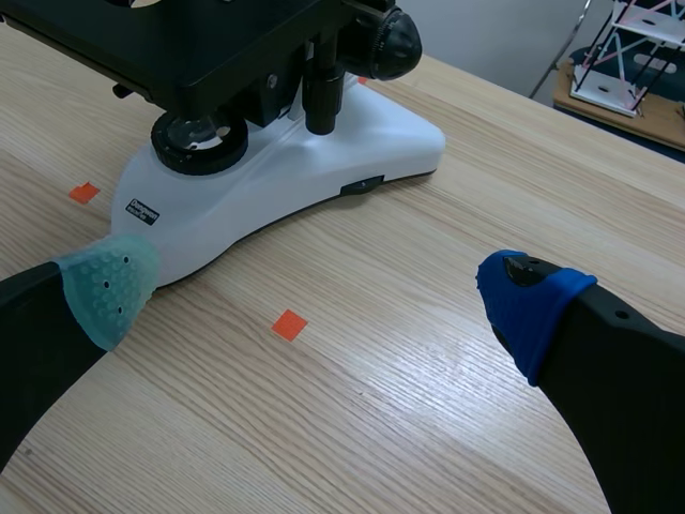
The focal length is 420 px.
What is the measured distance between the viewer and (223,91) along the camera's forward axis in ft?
0.584

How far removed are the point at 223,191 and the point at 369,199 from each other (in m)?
0.143

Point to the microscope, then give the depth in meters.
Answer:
[278,161], 0.308 meters

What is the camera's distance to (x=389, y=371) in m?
0.298

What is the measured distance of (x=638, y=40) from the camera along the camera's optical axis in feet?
2.989

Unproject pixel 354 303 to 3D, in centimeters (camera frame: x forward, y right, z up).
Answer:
(32.4, 0.4, -3.8)

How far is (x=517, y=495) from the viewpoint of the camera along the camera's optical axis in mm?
263

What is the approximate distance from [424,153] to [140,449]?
311mm

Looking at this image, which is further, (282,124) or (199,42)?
(282,124)

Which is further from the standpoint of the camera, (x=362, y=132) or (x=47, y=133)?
(x=47, y=133)

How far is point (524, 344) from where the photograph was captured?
0.099 metres

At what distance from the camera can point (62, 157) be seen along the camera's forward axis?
37.1 cm

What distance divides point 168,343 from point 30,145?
0.806 feet

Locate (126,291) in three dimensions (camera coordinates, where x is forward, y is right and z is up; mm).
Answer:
(103, -55, -9)

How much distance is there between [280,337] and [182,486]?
0.108 m

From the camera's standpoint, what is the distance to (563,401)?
89 mm

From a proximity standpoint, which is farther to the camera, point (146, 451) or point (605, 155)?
point (605, 155)

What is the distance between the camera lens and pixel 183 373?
28.1 centimetres
